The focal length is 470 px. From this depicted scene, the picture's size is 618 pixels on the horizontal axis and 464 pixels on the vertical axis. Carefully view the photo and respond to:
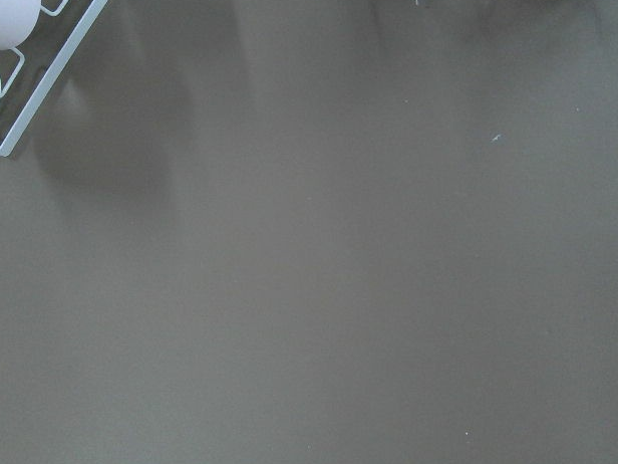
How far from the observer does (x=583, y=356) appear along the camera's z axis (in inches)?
15.26

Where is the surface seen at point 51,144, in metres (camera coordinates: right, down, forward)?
(-0.227, -0.077, 0.410)

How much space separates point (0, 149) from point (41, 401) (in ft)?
0.730

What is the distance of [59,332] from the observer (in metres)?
0.404

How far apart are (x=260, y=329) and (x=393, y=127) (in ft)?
0.680

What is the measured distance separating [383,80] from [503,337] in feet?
0.785

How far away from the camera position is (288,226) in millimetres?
400

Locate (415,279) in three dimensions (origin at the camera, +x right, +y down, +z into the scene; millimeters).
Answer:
(90, 40, 395)

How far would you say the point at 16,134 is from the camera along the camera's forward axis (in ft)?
1.338

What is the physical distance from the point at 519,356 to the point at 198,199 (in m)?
0.302

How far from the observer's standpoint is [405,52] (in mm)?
402

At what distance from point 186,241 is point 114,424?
0.169 meters

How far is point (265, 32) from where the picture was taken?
0.407 metres

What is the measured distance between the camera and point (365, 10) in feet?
1.326

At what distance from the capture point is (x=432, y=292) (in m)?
0.394

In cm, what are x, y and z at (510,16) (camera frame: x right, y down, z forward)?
(17.1, -18.3, 40.0)

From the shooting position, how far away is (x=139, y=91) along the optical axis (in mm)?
409

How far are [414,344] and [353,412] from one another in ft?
0.252
